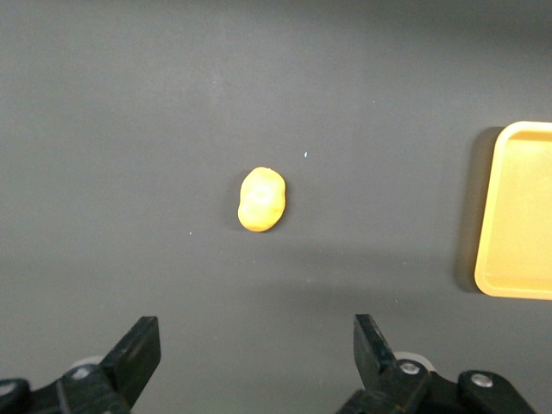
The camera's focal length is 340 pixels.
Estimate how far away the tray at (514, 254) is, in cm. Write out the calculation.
True size ≈ 26.4 cm
Opposite edges: (513, 123), (513, 297)
Size in the image = 297 - 123 = 174 px
Distance = focal length * true size / size in the image = 340 * 26.4 / 174 = 51.6 cm
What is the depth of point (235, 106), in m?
0.50
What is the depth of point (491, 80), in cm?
48.8
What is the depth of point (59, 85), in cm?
49.6
